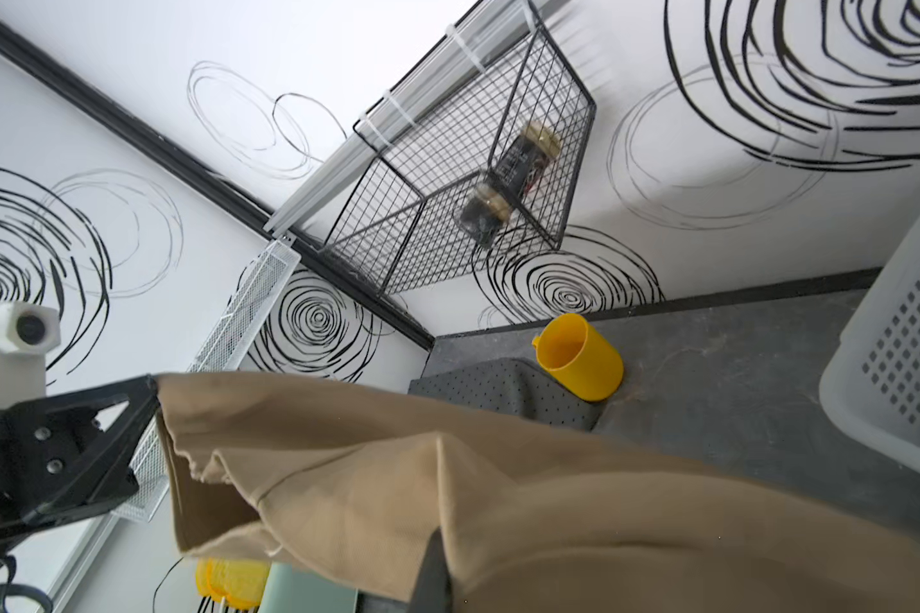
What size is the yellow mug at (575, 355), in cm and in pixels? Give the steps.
Real size: about 12.4 cm
Edges: (546, 326), (613, 393)
Size in pixels = sqrt((613 - 546)^2 + (393 - 326)^2) = 95 px
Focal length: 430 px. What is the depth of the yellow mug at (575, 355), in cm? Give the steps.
Depth = focal length * real size / size in pixels = 430 * 12.4 / 95 = 56.1 cm
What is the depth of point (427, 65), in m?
0.413
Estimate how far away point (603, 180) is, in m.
0.512
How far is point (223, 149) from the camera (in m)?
0.711
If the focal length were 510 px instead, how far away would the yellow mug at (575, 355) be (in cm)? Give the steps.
Depth = focal length * real size / size in pixels = 510 * 12.4 / 95 = 66.6 cm
